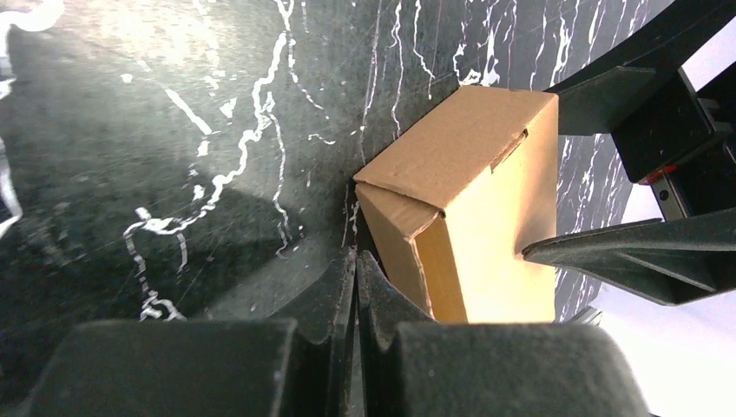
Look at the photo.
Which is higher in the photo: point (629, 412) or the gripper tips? the gripper tips
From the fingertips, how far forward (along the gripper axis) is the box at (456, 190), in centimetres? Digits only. 1.3
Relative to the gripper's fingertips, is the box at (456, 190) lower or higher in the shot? higher
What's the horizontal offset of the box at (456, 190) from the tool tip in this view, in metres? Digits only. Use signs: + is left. -0.038
